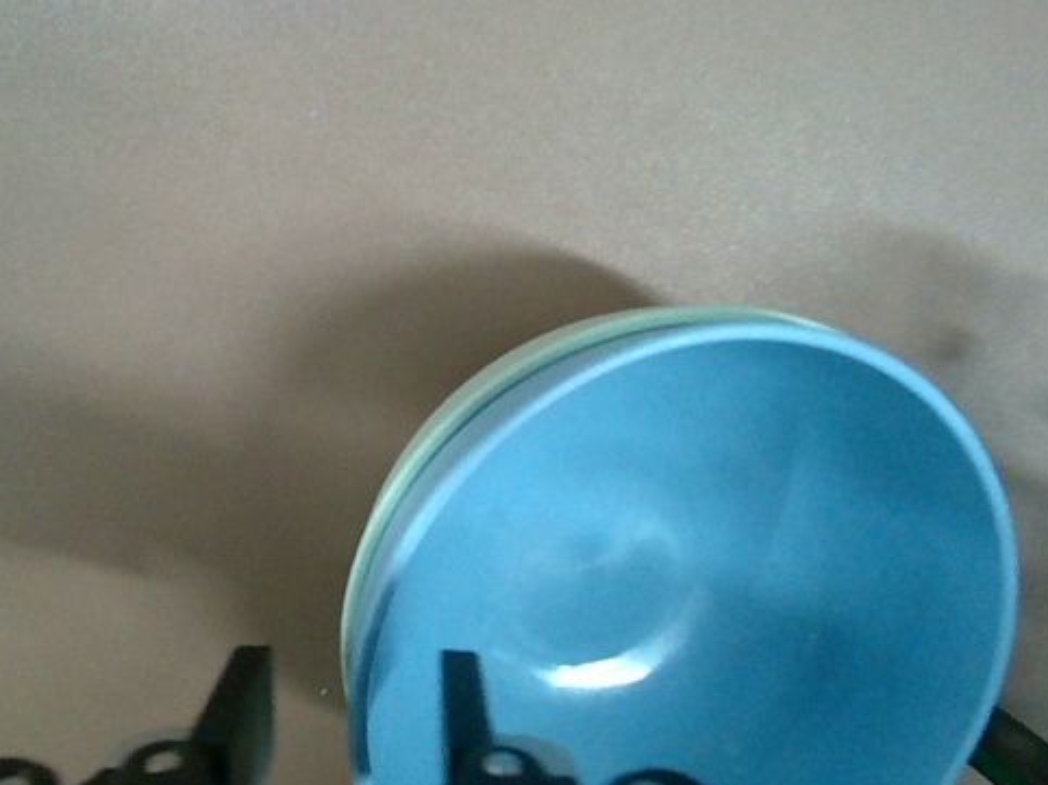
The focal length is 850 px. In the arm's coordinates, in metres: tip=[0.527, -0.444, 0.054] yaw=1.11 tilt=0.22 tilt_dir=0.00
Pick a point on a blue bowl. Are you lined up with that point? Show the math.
Blue bowl: at (705, 575)
Spot straight below the gripper: (354, 728)
Offset right in the image ≈ 0.084 m
Offset up in the image ≈ 0.011 m
Image right, in the arm's axes = (cos(yaw), sin(yaw)) = (cos(1.11), sin(1.11)) = (0.445, 0.896)
Image up, in the arm's axes = (-sin(yaw), cos(yaw)) = (-0.896, 0.445)
Move = offset right × image right + offset up × image up = 0.084 × (0.445, 0.896) + 0.011 × (-0.896, 0.445) = (0.028, 0.080) m
Target = tip + move = (0.527, -0.444) + (0.028, 0.080) = (0.555, -0.364) m
Distance to move = √(0.028² + 0.080²) = 0.085 m
Lined up (within 0.02 m)? 0.085 ≥ 0.02, so no
